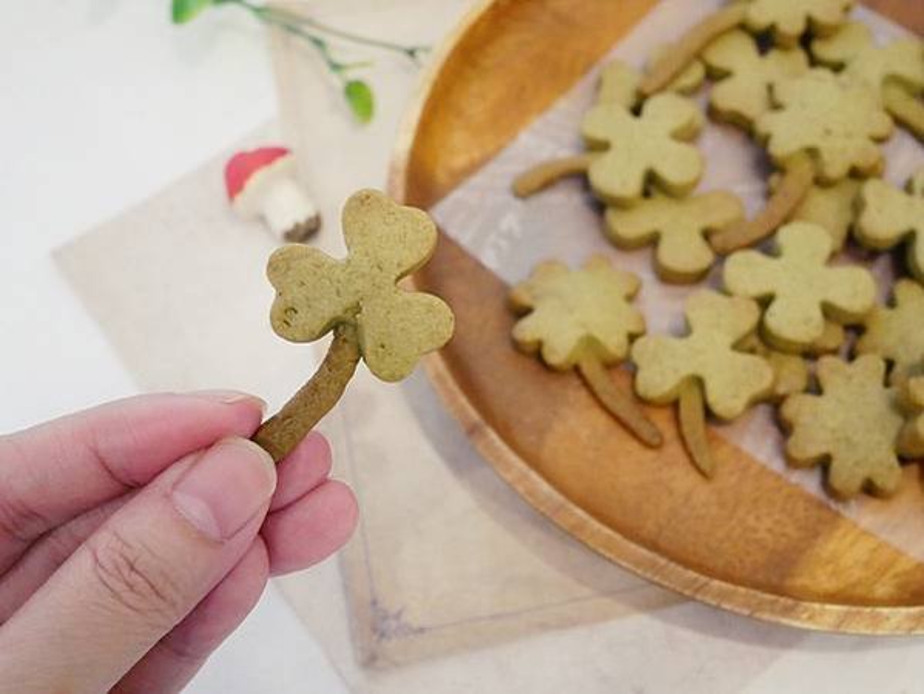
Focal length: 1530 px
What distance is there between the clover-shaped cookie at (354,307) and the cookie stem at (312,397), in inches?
0.6 inches.
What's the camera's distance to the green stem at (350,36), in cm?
32.4 centimetres.
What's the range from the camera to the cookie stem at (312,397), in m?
0.213 metres.
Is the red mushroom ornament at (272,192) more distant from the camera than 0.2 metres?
Yes.
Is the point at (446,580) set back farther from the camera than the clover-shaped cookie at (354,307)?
Yes.
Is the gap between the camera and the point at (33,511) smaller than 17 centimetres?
No.
